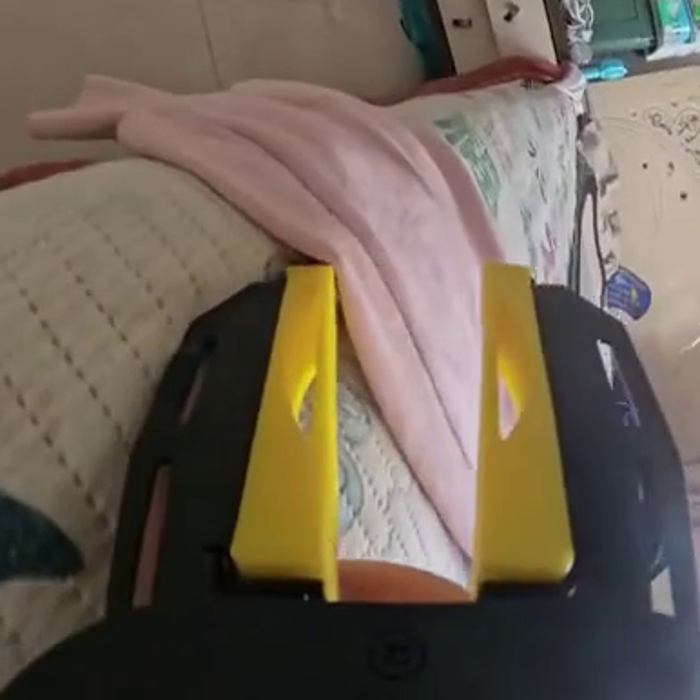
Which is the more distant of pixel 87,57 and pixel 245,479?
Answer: pixel 87,57
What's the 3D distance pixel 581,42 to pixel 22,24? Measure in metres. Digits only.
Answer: 1.70
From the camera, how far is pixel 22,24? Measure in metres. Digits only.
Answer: 0.53
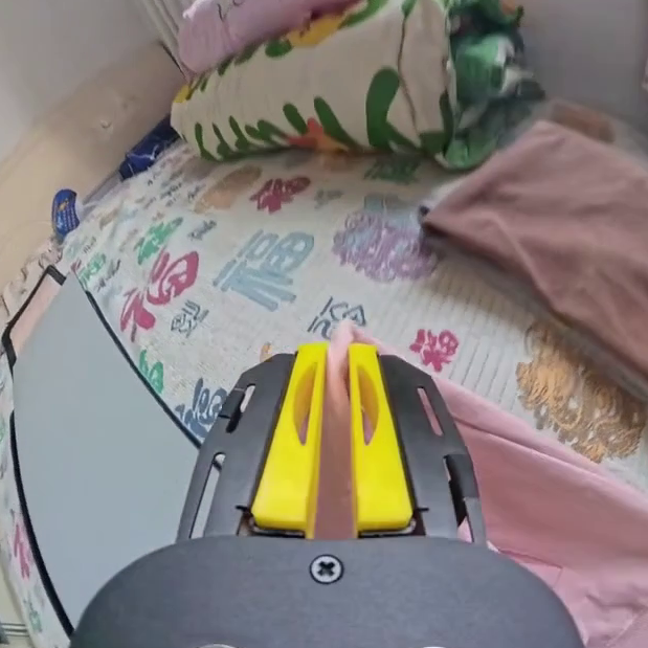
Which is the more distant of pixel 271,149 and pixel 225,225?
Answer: pixel 271,149
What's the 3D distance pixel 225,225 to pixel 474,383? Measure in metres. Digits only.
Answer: 0.59
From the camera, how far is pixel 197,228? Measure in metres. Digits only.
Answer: 0.67
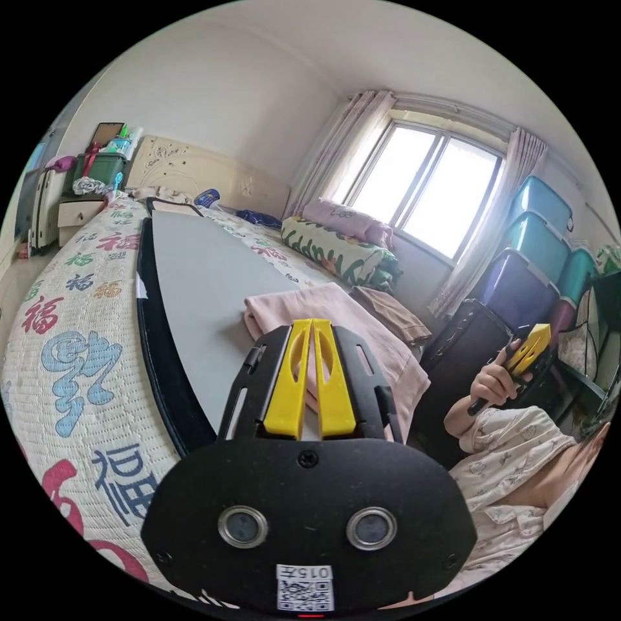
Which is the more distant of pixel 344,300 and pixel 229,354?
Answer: pixel 344,300
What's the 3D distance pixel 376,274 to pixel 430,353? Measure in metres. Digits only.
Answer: 0.65
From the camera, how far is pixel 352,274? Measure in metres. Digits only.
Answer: 1.20
